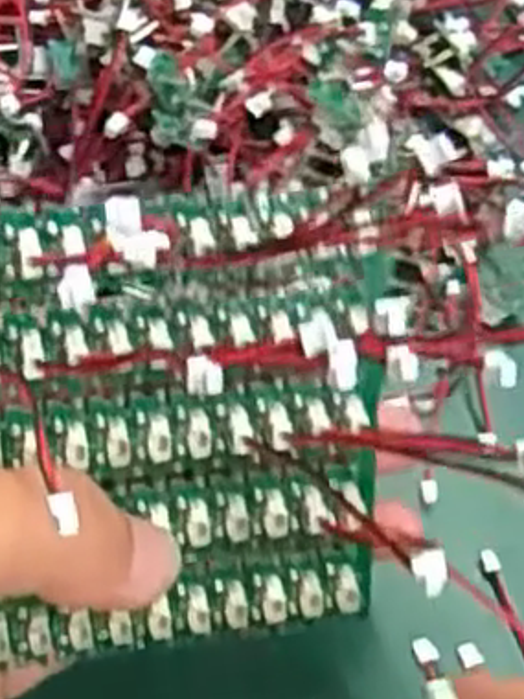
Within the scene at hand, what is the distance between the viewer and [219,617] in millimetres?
245

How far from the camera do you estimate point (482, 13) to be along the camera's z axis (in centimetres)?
35.2

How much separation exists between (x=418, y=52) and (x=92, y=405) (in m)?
0.154

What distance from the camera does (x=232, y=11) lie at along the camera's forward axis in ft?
0.997

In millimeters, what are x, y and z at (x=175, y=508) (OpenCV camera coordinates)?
(-16, 29, 238)

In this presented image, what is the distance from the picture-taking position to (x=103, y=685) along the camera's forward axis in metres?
0.284

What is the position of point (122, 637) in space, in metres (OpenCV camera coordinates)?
(-0.026, 0.053, 0.240)

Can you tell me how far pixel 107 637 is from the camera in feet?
0.790

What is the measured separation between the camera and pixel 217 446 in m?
0.235

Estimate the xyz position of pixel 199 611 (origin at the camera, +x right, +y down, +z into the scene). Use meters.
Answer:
(-0.012, 0.049, 0.244)

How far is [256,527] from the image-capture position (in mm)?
242

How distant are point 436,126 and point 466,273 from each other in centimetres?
3.9

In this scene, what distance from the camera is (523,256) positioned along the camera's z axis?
1.070 ft

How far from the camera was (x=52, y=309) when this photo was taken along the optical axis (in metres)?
0.219

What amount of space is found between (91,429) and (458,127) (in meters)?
0.149
